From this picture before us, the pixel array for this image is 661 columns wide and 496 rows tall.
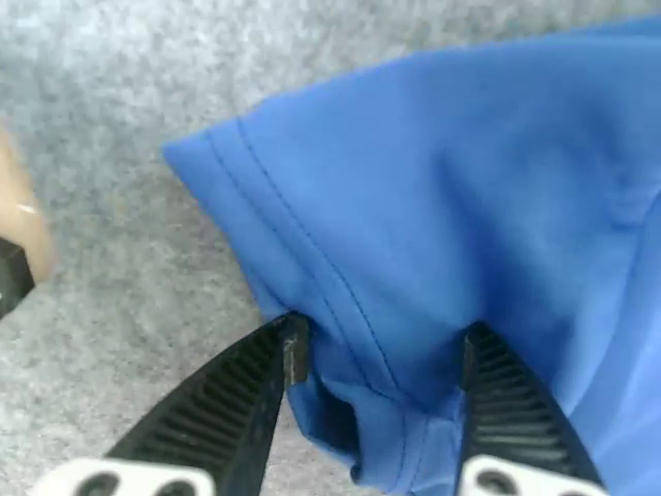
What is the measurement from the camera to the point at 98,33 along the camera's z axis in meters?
0.087

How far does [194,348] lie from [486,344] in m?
0.073

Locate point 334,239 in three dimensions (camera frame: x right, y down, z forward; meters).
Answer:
(-0.001, -0.002, 0.105)

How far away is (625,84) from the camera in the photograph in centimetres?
8.7

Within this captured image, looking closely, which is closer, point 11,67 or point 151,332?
point 11,67

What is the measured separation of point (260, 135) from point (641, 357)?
10.3 cm

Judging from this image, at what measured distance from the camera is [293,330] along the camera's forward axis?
0.369 feet

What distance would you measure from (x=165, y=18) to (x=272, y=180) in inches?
1.39

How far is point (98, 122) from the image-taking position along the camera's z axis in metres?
0.095

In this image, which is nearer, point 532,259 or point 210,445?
point 210,445

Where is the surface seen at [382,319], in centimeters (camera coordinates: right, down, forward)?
(1.0, 1.7, 11.3)

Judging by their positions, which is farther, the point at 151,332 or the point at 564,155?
the point at 151,332

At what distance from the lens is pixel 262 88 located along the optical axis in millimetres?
92

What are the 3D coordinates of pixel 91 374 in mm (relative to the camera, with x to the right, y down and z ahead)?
(-66, 34, 125)

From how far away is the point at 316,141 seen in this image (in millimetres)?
96

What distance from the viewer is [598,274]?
104 millimetres

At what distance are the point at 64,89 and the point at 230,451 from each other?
0.076 meters

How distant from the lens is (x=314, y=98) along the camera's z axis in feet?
0.307

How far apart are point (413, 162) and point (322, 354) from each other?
0.053m

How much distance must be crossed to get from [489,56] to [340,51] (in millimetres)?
28

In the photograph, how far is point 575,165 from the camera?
0.096m
